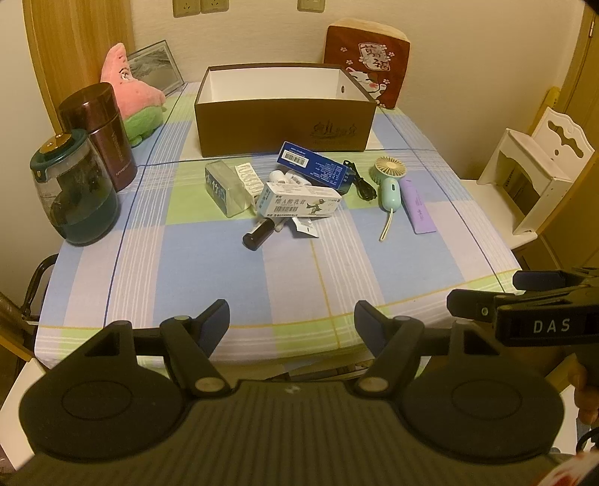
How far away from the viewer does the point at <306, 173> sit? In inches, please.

17.6 inches

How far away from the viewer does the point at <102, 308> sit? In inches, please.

12.1 inches

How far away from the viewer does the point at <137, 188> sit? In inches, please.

18.4 inches

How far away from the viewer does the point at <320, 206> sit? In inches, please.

16.0 inches

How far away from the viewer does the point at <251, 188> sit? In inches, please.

16.1 inches

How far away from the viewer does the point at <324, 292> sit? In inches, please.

13.9 inches

